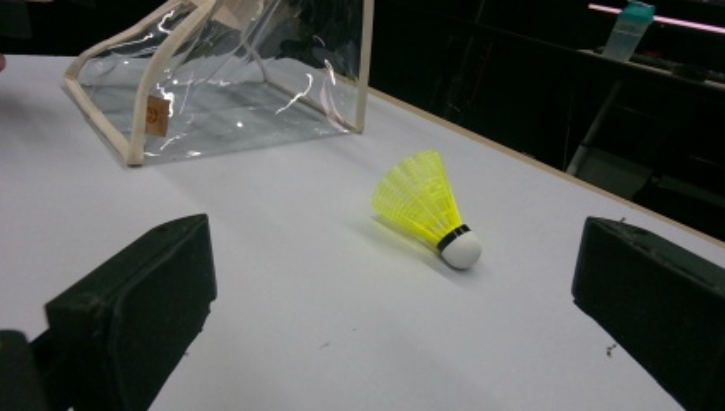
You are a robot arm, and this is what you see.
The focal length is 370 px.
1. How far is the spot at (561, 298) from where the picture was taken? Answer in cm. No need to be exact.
roughly 25 centimeters
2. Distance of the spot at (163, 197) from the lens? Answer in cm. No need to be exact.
roughly 26 centimeters
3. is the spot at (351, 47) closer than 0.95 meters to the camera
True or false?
true
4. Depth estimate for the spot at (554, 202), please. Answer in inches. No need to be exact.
roughly 15 inches
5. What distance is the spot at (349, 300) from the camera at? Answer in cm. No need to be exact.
roughly 21 centimeters
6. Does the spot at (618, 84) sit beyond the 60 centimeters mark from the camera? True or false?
true
